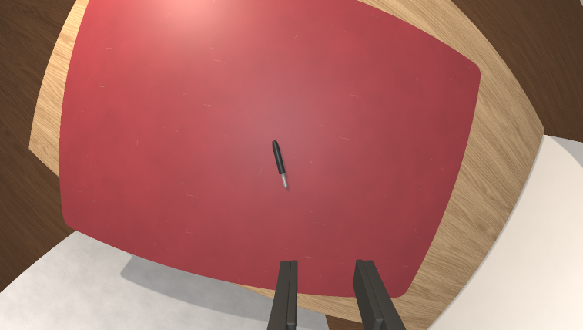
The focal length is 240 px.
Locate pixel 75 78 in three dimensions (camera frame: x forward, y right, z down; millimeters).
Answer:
(230, -316, -128)

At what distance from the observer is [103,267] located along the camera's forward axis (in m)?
0.465

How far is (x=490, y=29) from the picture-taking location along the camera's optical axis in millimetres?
1067

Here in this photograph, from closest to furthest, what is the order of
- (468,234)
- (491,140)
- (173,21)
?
(173,21), (491,140), (468,234)

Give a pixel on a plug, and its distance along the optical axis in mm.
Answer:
[279,161], 272 mm

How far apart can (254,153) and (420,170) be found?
224mm

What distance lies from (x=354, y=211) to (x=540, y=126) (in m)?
0.477

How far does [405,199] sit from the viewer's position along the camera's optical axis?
30.4 cm

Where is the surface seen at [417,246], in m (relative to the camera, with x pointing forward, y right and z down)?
(0.325, 0.198, 0.128)

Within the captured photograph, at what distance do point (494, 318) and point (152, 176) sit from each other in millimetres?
657

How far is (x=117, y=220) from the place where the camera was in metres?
0.279

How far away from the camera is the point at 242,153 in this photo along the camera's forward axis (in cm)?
27.5

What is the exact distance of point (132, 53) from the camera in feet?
0.772

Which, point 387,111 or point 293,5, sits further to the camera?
point 387,111

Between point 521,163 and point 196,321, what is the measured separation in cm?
85.2

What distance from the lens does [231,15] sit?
23.9 cm

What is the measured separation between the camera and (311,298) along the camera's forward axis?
329 millimetres
